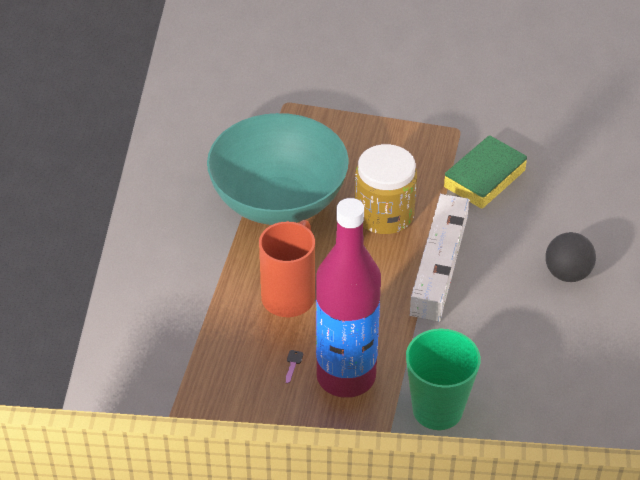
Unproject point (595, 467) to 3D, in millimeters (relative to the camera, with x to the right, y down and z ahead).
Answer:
(252, 208, 1316)

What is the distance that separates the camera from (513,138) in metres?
2.122

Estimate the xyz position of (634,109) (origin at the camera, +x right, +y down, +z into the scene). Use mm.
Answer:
(473, -196, 2166)

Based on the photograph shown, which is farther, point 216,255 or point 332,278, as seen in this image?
point 216,255

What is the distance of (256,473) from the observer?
1.370 m

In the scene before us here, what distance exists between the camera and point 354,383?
1.779 m

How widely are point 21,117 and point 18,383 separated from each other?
71.0 centimetres

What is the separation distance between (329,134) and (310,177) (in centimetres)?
7.0

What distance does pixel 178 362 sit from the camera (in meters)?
1.836

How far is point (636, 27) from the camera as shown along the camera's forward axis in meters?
2.299

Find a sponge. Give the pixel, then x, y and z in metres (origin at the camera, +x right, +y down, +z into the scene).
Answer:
(485,171), at (0.234, -0.097, 2.033)

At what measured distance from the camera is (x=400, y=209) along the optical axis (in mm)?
1952

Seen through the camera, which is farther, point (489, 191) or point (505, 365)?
point (489, 191)

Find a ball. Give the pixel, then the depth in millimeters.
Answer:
[570, 257], 1884 millimeters

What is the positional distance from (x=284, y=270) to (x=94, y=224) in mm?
1099

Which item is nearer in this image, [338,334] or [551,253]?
[338,334]

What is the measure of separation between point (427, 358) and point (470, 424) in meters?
0.098

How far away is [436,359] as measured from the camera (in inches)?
69.66

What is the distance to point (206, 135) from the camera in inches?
83.65
